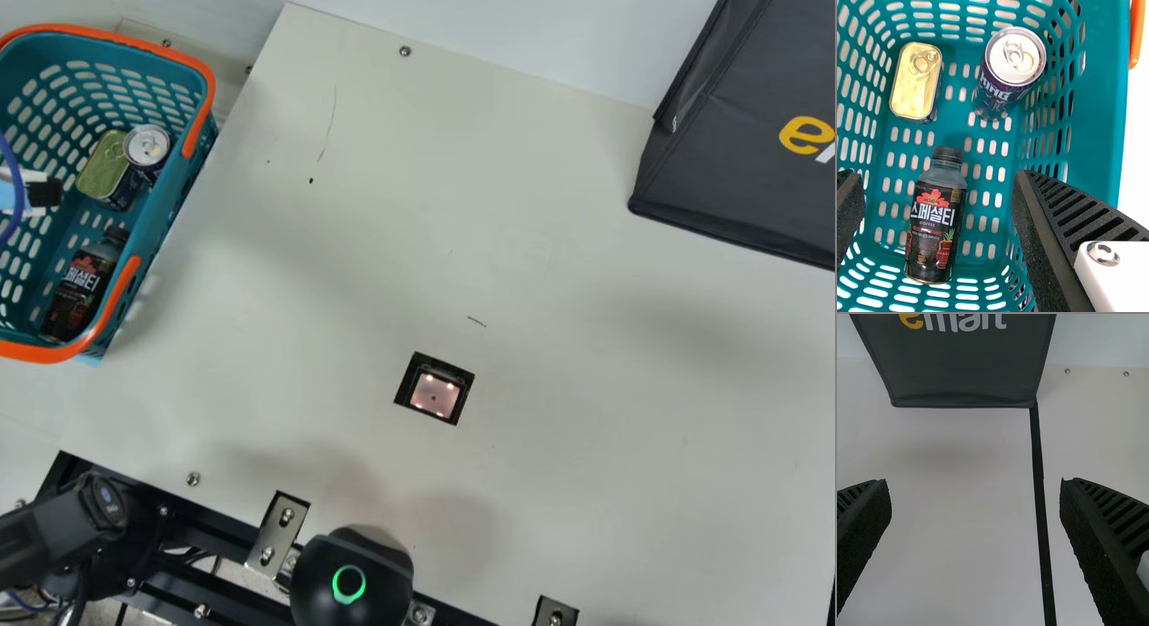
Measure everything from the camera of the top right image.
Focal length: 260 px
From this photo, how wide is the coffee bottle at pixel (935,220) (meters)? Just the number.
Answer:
0.061
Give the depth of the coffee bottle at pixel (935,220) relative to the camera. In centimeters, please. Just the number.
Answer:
29.9
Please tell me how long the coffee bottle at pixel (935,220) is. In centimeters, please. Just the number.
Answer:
16.2
